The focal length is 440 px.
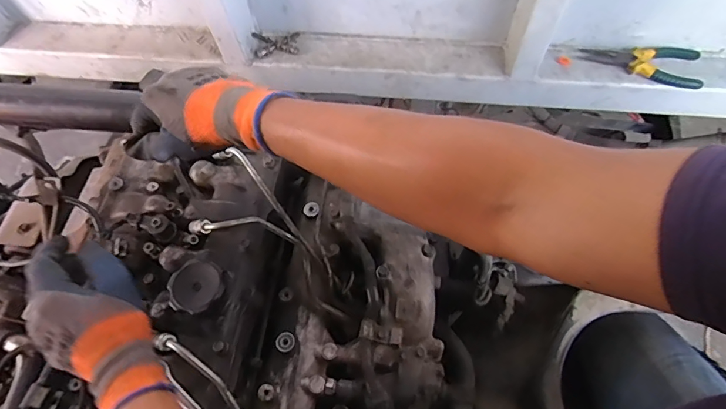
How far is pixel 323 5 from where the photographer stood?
29.15 inches

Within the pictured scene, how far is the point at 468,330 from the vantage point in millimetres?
734

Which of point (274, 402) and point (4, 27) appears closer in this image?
point (274, 402)

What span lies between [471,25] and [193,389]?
0.66 m

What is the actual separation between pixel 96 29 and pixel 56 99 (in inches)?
19.10

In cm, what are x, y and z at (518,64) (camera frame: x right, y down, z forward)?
(25.1, -22.5, 71.0)

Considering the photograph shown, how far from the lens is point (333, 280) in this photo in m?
0.58

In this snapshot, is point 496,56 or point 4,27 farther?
point 4,27

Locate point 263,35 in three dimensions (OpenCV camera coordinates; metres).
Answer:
(-0.185, -0.314, 0.822)

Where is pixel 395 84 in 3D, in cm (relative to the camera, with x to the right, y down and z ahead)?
(5.7, -21.4, 79.1)

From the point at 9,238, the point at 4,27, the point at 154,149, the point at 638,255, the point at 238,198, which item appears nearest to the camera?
the point at 638,255

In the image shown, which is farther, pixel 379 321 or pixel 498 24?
pixel 498 24

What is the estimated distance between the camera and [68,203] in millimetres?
584

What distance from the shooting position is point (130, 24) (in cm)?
84.2

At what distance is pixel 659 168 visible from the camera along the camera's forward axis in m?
0.23

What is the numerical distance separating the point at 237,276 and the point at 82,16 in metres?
0.65

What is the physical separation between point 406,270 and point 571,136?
2.287 feet

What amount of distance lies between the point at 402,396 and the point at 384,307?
112 millimetres

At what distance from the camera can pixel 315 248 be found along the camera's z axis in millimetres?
596

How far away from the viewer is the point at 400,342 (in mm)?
554

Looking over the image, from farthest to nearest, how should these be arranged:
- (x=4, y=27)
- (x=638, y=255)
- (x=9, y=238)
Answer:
1. (x=4, y=27)
2. (x=9, y=238)
3. (x=638, y=255)

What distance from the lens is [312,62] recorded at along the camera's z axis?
77.6 cm

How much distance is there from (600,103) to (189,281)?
0.71 metres
